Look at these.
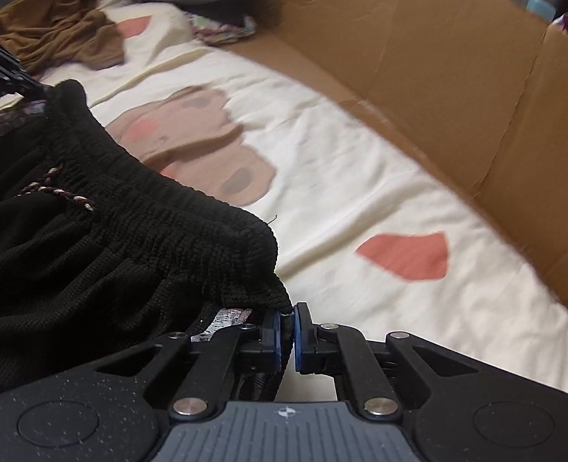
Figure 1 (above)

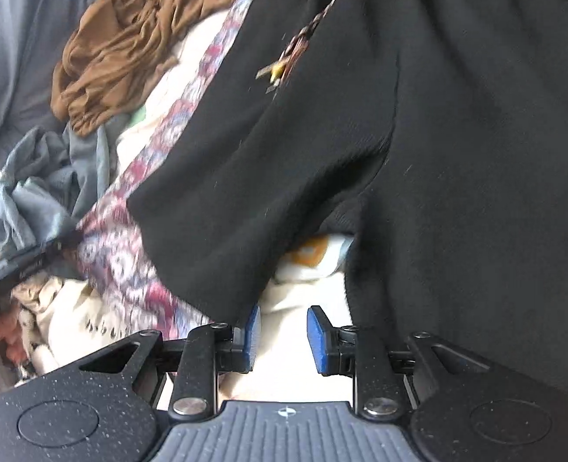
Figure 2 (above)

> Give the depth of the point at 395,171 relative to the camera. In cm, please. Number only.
18.1
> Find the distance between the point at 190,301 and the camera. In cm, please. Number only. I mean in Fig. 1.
15.1
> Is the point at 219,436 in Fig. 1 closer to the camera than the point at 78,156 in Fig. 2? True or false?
true
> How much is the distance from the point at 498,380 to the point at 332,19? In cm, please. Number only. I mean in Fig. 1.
51.7
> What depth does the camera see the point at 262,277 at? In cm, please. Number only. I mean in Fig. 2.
21.4
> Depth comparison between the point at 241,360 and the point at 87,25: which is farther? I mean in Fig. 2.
point at 87,25
